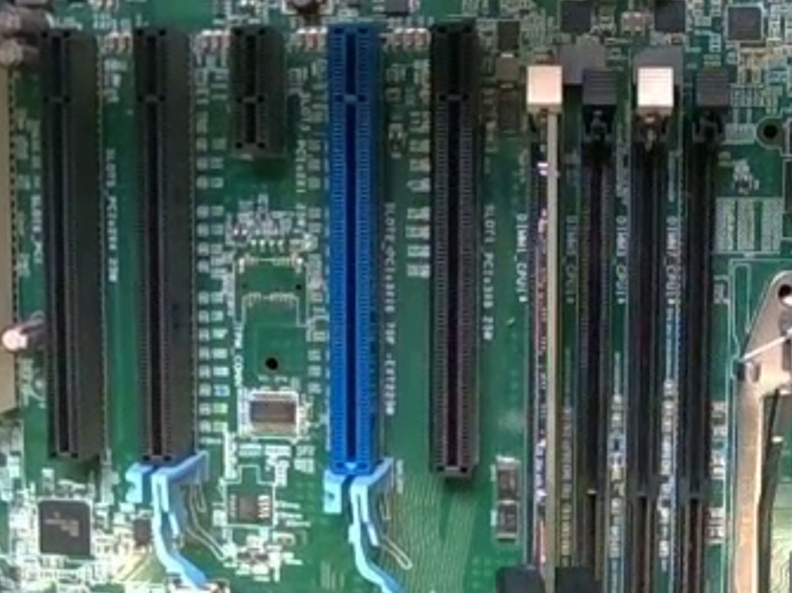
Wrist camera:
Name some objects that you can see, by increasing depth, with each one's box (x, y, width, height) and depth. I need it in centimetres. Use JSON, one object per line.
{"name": "black expansion slot", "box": [574, 71, 43, 510], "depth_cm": 17.1}
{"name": "black expansion slot", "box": [429, 21, 55, 458], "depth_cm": 18.2}
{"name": "black memory slot", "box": [133, 28, 61, 435], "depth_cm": 18.9}
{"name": "black memory slot", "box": [36, 28, 71, 432], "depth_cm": 19.3}

